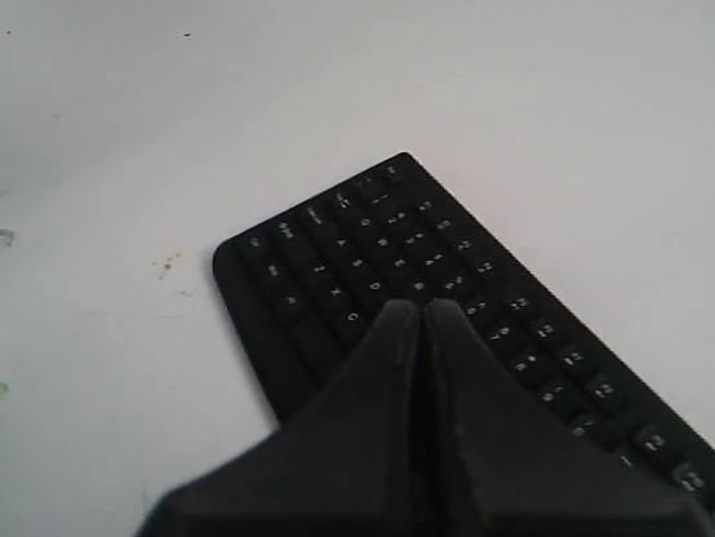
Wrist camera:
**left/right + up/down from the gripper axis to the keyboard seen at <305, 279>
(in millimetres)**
Move the gripper 57 mm left and 86 mm down.

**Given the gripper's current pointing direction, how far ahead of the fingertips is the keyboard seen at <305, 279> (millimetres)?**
207 mm or so.

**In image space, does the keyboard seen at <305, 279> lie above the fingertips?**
Yes.

